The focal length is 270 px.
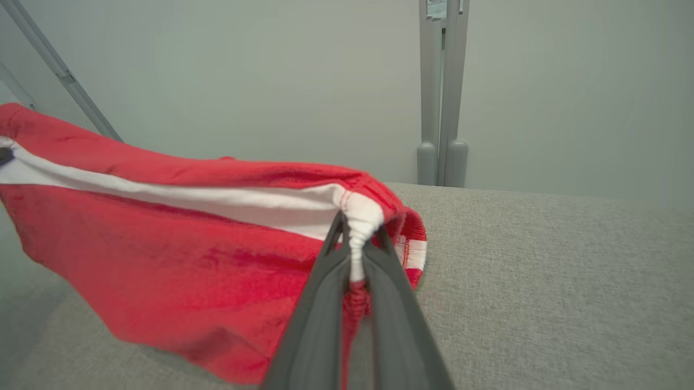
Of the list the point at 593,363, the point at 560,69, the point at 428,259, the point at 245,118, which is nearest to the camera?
the point at 593,363

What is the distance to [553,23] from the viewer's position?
1.189 feet

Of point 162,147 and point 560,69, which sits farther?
point 162,147

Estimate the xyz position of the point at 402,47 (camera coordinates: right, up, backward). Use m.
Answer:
(0.094, 0.241, -0.437)

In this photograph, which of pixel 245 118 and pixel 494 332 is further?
pixel 245 118

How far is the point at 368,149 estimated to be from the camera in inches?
23.29

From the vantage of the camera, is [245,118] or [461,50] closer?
[461,50]

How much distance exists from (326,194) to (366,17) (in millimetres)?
406

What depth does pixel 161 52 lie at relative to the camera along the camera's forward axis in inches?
22.54

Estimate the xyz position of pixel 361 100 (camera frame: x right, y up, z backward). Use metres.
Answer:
(0.030, 0.182, -0.522)

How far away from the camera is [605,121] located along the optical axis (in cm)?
42.1

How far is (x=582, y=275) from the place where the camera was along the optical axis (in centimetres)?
17.1

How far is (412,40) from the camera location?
42.6 cm

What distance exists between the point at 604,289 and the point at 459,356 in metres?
0.105

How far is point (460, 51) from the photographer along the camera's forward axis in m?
0.423

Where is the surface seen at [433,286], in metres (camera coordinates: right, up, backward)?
(0.060, -0.064, -0.182)

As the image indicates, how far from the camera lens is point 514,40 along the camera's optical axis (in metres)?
0.393

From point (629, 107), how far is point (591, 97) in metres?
0.057

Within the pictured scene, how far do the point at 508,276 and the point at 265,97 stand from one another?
557 millimetres

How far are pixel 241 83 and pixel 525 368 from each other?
2.074 ft

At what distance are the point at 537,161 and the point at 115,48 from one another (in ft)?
3.131

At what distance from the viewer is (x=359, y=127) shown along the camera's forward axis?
56.2 centimetres

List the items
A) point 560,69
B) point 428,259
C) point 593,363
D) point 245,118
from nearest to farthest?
1. point 593,363
2. point 428,259
3. point 560,69
4. point 245,118
